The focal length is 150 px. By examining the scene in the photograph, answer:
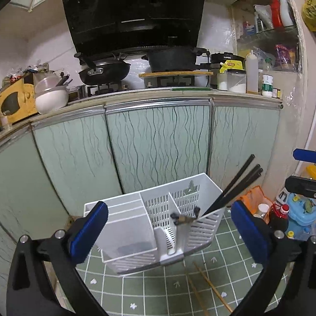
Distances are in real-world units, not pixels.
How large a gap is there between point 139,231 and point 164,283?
0.164 m

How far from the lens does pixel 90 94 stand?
815 millimetres

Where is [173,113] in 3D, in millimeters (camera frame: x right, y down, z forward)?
(62, -183, 597)

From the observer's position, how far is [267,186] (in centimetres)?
75.9

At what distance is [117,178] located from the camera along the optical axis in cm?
73.0

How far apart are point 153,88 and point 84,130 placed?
36.1 centimetres

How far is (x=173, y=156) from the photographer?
0.690 meters

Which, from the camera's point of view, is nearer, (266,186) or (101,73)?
(101,73)

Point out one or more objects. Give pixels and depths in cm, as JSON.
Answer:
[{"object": "white slotted plastic utensil caddy", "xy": [135, 233], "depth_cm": 21.9}, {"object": "black chopsticks", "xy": [238, 186], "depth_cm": 20.9}]

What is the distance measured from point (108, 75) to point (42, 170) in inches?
25.32

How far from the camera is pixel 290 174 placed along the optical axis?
577 millimetres

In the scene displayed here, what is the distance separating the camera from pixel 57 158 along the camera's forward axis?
0.659 meters

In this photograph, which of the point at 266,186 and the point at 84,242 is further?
the point at 266,186

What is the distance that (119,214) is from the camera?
21.3 centimetres

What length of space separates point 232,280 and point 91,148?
713 mm

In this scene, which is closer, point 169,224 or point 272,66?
point 169,224

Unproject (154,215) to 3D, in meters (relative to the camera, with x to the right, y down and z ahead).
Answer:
(-0.009, 0.123, 0.299)

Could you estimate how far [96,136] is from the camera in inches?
24.51
